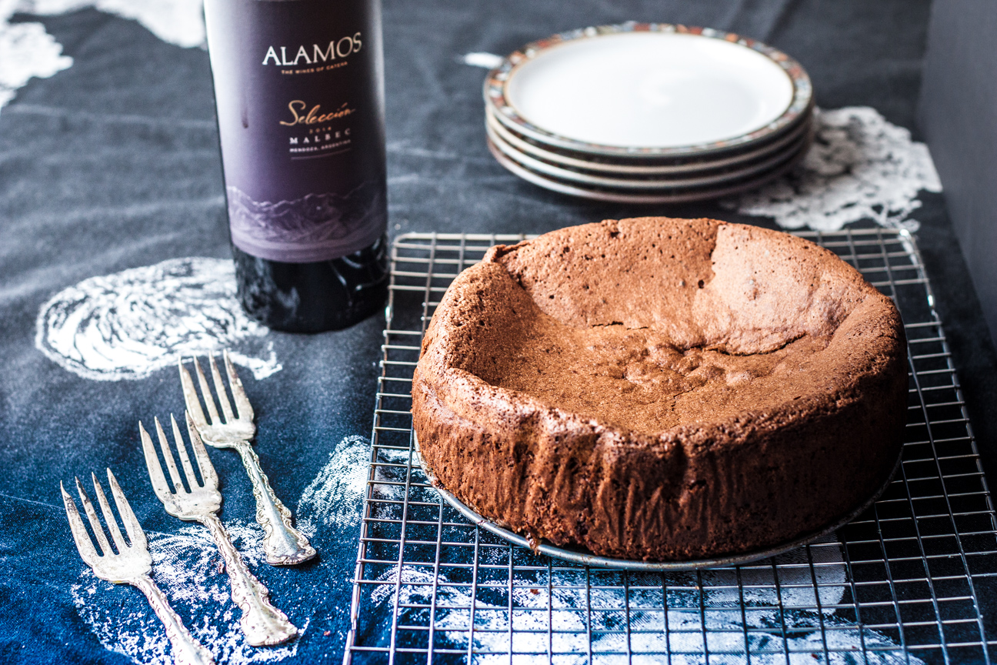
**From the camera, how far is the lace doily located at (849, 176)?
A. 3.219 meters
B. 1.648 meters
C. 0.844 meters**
C.

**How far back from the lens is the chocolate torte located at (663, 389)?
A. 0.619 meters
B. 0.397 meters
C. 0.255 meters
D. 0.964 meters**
A.

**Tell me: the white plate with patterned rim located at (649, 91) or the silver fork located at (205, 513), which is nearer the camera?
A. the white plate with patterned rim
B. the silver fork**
B.

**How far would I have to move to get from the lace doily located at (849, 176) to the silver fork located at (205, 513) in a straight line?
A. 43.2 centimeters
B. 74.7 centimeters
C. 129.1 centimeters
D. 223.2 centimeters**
A.

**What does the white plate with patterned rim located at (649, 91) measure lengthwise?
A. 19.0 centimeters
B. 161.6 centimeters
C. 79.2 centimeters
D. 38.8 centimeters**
A.

